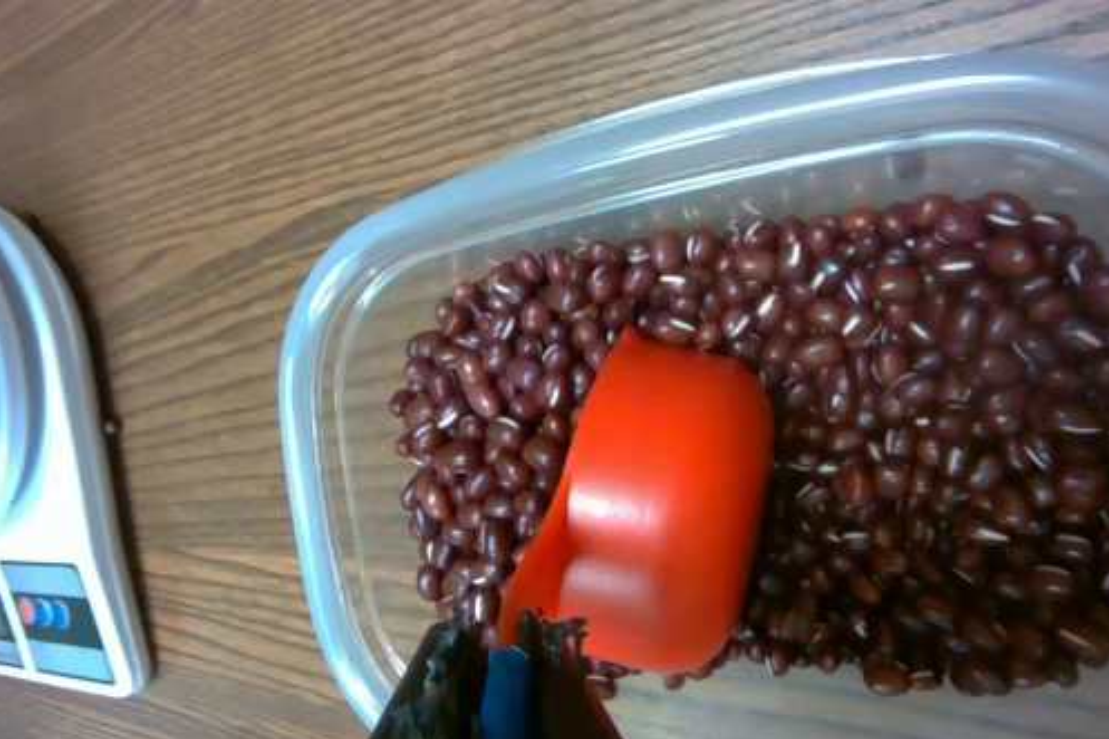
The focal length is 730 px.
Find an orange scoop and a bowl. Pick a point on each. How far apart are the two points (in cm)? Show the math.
Orange scoop: pixel (637, 565), depth ≈ 12.8 cm
Bowl: pixel (1067, 132), depth ≈ 13.5 cm
Offset in the image plane ≈ 11.5 cm
Depth offset = 13.5 − 12.8 = 0.7 cm
Distance = √(offset in the image plane² + depth offset²) = √(11.5² + 0.7²) = 11.5 cm
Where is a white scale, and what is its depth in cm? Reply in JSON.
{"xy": [21, 559], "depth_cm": 31.5}
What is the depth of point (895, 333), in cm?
12.7
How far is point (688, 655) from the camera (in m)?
0.13
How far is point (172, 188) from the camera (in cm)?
27.1
